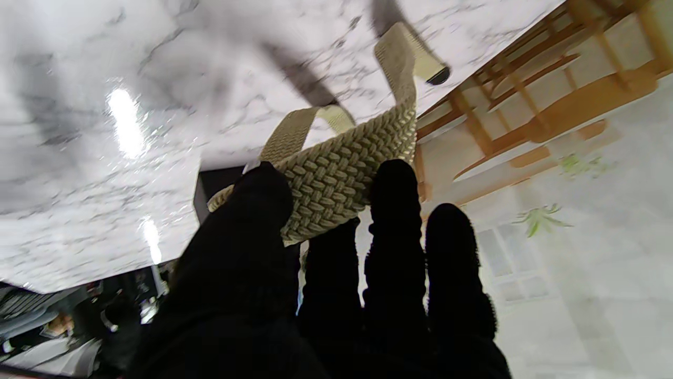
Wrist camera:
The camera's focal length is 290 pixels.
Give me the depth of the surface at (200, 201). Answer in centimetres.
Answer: That's 46.9 cm.
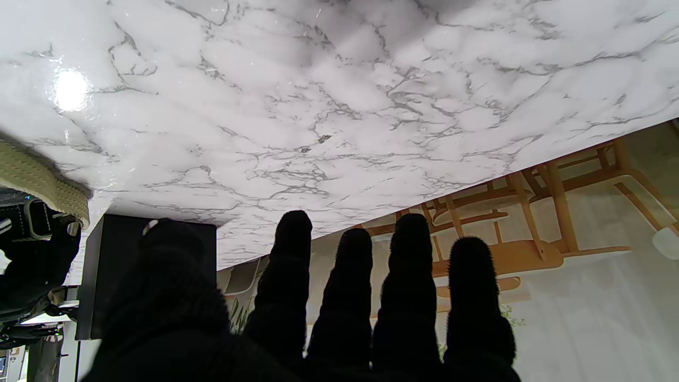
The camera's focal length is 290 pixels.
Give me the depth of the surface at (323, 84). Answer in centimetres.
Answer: That's 19.7 cm.
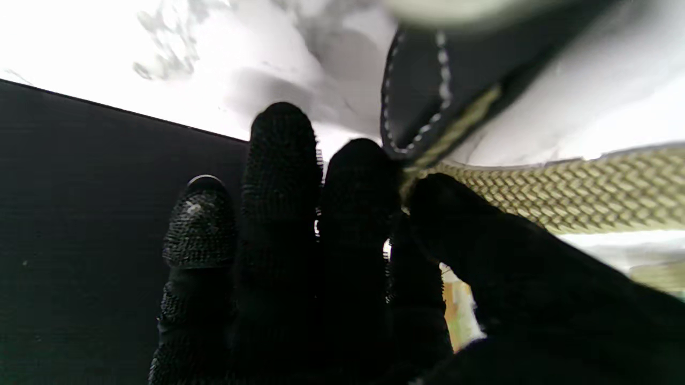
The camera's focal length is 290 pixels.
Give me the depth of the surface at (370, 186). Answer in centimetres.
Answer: That's 7.6 cm.
